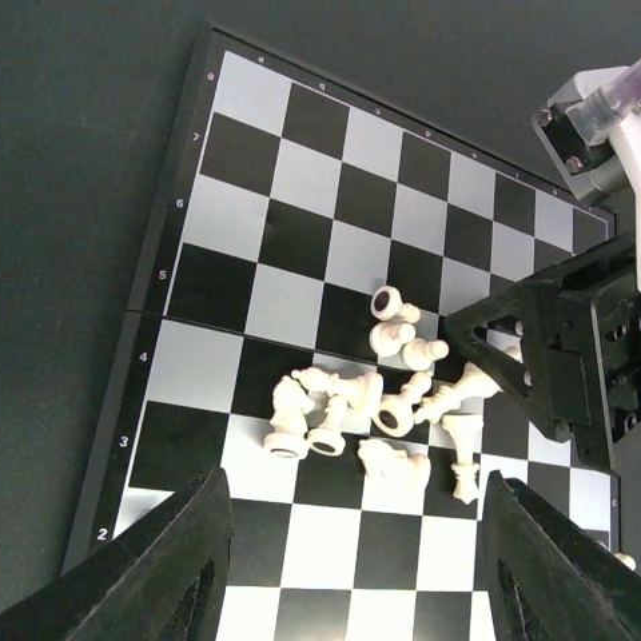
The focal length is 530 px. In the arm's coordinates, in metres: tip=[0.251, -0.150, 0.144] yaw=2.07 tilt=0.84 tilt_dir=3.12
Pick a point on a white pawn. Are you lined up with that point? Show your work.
White pawn: at (287, 441)
Spot straight below the gripper: (208, 480)
Error right in the image ≈ 0.025 m
Error up in the image ≈ 0.015 m
Image right, in the arm's axes = (cos(yaw), sin(yaw)) = (cos(2.07), sin(2.07)) = (-0.479, 0.878)
Image up, in the arm's axes = (-sin(yaw), cos(yaw)) = (-0.878, -0.479)
Move = error right · image right + error up · image up = 0.025 · (-0.479, 0.878) + 0.015 · (-0.878, -0.479) = (-0.025, 0.015) m
Goal = tip + move = (0.251, -0.150) + (-0.025, 0.015) = (0.226, -0.135) m
Length of the move = √((-0.025)² + 0.015²) = 0.029 m
Lined up (within 0.02 m)? 0.029 ≥ 0.02, so no
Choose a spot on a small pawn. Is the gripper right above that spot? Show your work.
Small pawn: at (387, 337)
Spot straight below the gripper: (208, 480)
Error right in the image ≈ 0.072 m
Error up in the image ≈ 0.061 m
Image right, in the arm's axes = (cos(yaw), sin(yaw)) = (cos(2.07), sin(2.07)) = (-0.479, 0.878)
Image up, in the arm's axes = (-sin(yaw), cos(yaw)) = (-0.878, -0.479)
Move = error right · image right + error up · image up = 0.072 · (-0.479, 0.878) + 0.061 · (-0.878, -0.479) = (-0.088, 0.034) m
Goal = tip + move = (0.251, -0.150) + (-0.088, 0.034) = (0.163, -0.116) m
Length of the move = √((-0.088)² + 0.034²) = 0.094 m
Lined up (within 0.02 m)? 0.094 ≥ 0.02, so no
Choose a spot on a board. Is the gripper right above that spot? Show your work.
Board: at (307, 194)
Spot straight below the gripper: (208, 480)
Error right in the image ≈ 0.034 m
Error up in the image ≈ 0.127 m
Image right, in the arm's axes = (cos(yaw), sin(yaw)) = (cos(2.07), sin(2.07)) = (-0.479, 0.878)
Image up, in the arm's axes = (-sin(yaw), cos(yaw)) = (-0.878, -0.479)
Move = error right · image right + error up · image up = 0.034 · (-0.479, 0.878) + 0.127 · (-0.878, -0.479) = (-0.128, -0.031) m
Goal = tip + move = (0.251, -0.150) + (-0.128, -0.031) = (0.123, -0.181) m
Length of the move = √((-0.128)² + (-0.031)²) = 0.132 m
Lined up (within 0.02 m)? 0.132 ≥ 0.02, so no
